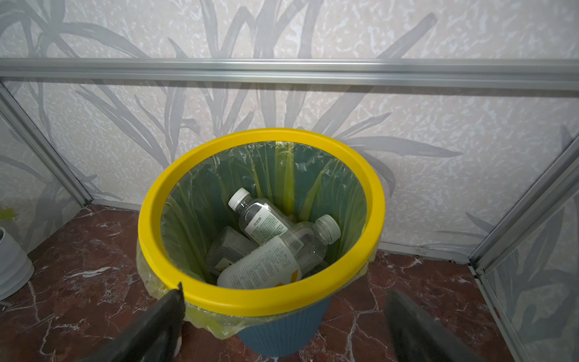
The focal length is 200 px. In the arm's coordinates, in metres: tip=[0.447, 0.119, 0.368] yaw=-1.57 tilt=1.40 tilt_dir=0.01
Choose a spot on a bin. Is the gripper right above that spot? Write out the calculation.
Bin: at (260, 301)
Going straight down, the gripper lands: below the picture
Error right in the picture ≈ -0.017 m
Error up in the picture ≈ 0.025 m
Picture right, in the arm's axes = (cos(yaw), sin(yaw)) = (cos(-1.57), sin(-1.57)) = (0.001, -1.000)
Picture up, in the arm's axes = (-sin(yaw), cos(yaw)) = (1.000, 0.001)
Move = error right × picture right + error up × picture up = -0.017 × (0.001, -1.000) + 0.025 × (1.000, 0.001) = (0.025, 0.017) m
Target = tip + move = (0.447, 0.119) + (0.025, 0.017) = (0.472, 0.136) m
Distance to move = √(0.025² + 0.017²) = 0.030 m
Lined up (within 0.02 m)? 0.030 ≥ 0.02, so no
